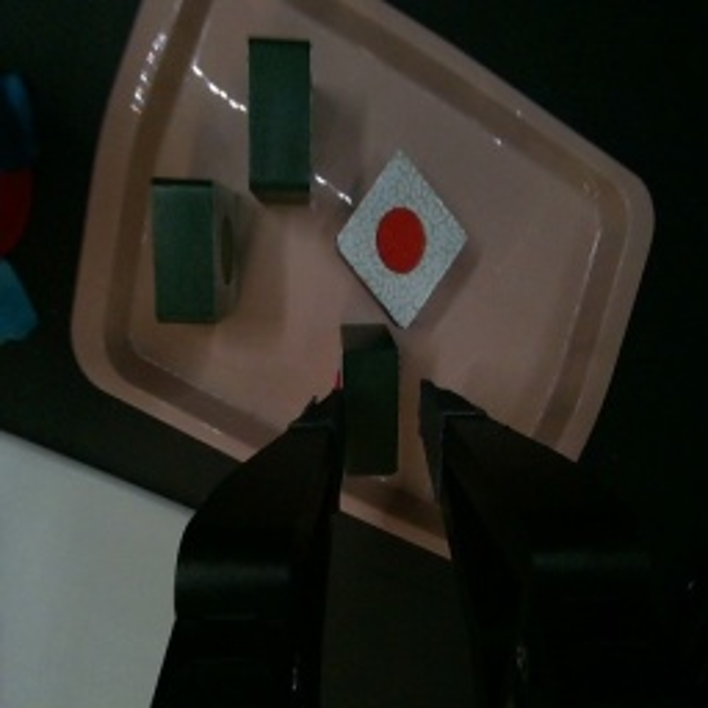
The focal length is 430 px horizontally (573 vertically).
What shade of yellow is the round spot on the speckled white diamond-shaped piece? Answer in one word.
Red

Report the depth value at the pink tray at (x=543, y=264). Answer in inches. Return JSON.
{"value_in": 7.5}

What depth does the camera see the spot at pixel (x=601, y=150) at (inches)? Return JSON.
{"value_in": 7.0}

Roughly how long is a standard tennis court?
A standard tennis court is about 23.8 metres long.

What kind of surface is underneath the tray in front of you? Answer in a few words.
A dark, black surface

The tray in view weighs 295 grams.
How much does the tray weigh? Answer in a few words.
295 grams

What distance is there between the pink tray at (x=543, y=264) and the spot at pixel (x=347, y=103) (inches)? Return JSON.
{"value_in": 3.9}

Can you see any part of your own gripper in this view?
Yes, two black gripper fingers are visible at the bottom of the view.

